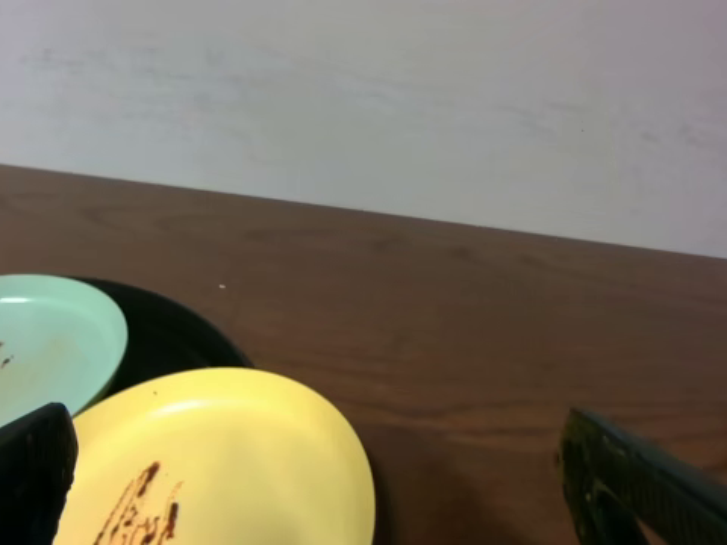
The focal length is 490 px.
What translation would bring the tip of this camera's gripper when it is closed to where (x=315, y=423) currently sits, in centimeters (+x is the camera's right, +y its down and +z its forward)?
(-1.6, 4.7, 16.9)

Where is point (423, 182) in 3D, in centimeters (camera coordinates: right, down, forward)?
(7.1, -11.0, 61.2)

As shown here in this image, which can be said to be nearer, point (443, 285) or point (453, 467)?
point (453, 467)

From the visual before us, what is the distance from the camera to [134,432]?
0.264 metres

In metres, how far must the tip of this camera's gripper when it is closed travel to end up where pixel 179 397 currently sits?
0.215

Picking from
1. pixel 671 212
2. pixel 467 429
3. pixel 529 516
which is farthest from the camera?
pixel 671 212

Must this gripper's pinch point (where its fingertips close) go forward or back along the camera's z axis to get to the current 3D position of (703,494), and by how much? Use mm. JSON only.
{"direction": "back", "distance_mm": 27}

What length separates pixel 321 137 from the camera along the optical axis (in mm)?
582

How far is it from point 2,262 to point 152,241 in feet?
0.447

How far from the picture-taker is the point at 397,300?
1.509 feet

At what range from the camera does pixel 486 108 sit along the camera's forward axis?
1.870ft

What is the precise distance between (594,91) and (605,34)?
57 millimetres

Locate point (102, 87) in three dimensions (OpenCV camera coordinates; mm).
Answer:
(-309, -220, 548)

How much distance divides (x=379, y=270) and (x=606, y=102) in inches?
12.43

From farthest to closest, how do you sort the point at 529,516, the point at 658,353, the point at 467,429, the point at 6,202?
the point at 6,202, the point at 658,353, the point at 467,429, the point at 529,516

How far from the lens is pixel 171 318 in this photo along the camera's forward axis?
0.373 metres

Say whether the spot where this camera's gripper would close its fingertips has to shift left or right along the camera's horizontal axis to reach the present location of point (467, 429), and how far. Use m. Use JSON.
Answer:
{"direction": "right", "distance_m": 0.078}

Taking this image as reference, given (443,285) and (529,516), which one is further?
(443,285)

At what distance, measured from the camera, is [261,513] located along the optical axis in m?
0.230

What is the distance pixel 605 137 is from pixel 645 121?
0.042m

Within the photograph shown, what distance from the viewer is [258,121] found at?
1.866 ft

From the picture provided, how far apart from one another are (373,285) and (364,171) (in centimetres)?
18.6

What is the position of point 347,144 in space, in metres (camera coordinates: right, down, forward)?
(-0.021, -0.153, 0.588)

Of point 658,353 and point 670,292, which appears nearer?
point 658,353

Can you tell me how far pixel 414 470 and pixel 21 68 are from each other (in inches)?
24.17

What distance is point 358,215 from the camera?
0.618 meters

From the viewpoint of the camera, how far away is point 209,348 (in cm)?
35.1
